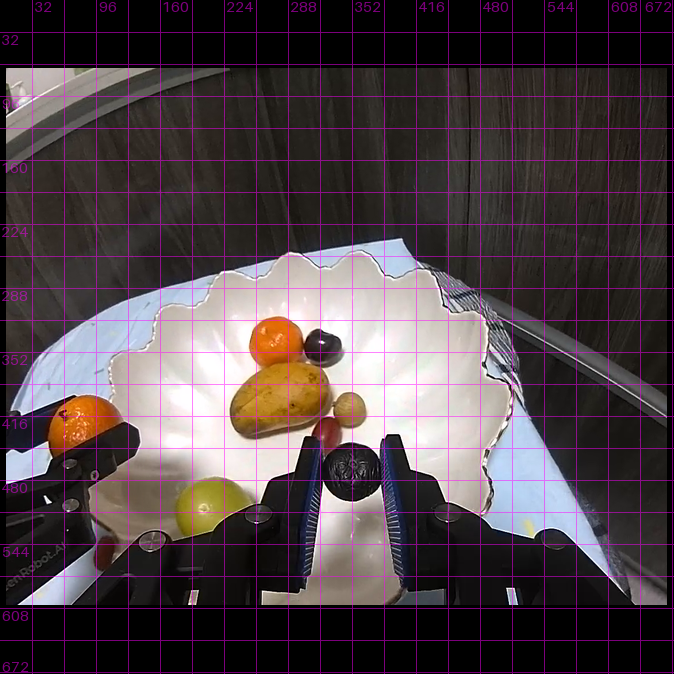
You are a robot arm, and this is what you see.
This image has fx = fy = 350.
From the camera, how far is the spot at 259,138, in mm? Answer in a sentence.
Looking through the camera, the spot at 259,138 is about 536 millimeters away.
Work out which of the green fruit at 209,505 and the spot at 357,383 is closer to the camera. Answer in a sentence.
Of the two, the green fruit at 209,505 and the spot at 357,383, the one nearest the camera is the green fruit at 209,505.
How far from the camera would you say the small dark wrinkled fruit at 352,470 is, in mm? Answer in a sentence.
The depth of the small dark wrinkled fruit at 352,470 is 104 millimeters.
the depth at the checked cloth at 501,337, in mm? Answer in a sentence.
Measured from the camera, the checked cloth at 501,337 is 292 millimeters away.
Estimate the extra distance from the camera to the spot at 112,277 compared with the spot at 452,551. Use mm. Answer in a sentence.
Relative to the camera, the spot at 112,277 is deeper than the spot at 452,551 by 417 millimeters.
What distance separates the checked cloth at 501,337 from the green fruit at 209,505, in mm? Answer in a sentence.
As the crow flies, the checked cloth at 501,337 to the green fruit at 209,505 is 266 millimeters.
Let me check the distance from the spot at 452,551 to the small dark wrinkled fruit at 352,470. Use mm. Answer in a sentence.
The distance from the spot at 452,551 to the small dark wrinkled fruit at 352,470 is 47 millimeters.
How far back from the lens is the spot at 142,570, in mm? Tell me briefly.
The depth of the spot at 142,570 is 52 millimeters.
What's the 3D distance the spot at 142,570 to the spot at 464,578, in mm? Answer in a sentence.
Measured in 3D, the distance from the spot at 142,570 to the spot at 464,578 is 63 millimeters.
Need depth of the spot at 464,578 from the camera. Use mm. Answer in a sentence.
The image puts the spot at 464,578 at a depth of 50 millimeters.
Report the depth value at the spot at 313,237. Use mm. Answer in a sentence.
The camera sees the spot at 313,237 at a depth of 636 millimeters.
